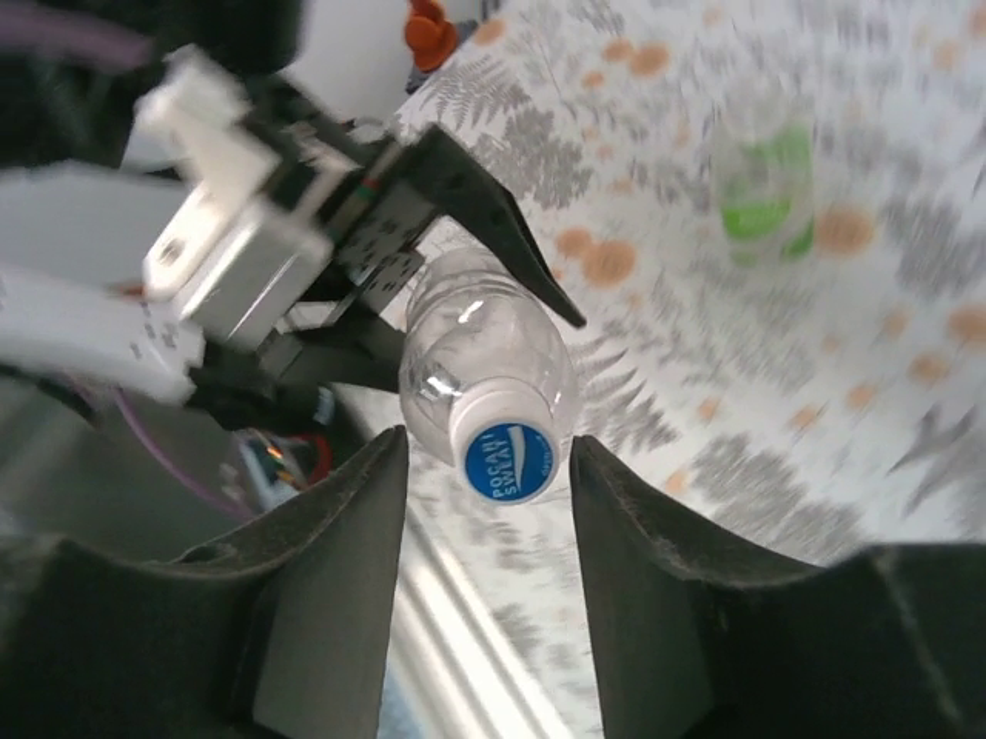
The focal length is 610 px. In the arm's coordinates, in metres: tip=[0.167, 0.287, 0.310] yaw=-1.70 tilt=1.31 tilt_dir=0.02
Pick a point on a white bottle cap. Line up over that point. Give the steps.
White bottle cap: at (501, 430)
Spot straight below the gripper: (518, 459)
Gap right in the image ≈ -0.002 m
Gap up in the image ≈ 0.007 m
Image right, in the arm's axes = (cos(yaw), sin(yaw)) = (cos(-1.70), sin(-1.70)) = (-0.129, -0.992)
Image up, in the arm's axes = (-sin(yaw), cos(yaw)) = (0.992, -0.129)
Move = gap right · image right + gap up · image up = -0.002 · (-0.129, -0.992) + 0.007 · (0.992, -0.129) = (0.007, 0.001) m
New position = tip + move = (0.167, 0.287) + (0.007, 0.001) = (0.174, 0.288) m
Distance to move = √(0.007² + 0.001²) = 0.007 m
Already lined up (within 0.02 m)? 0.007 < 0.02, so yes
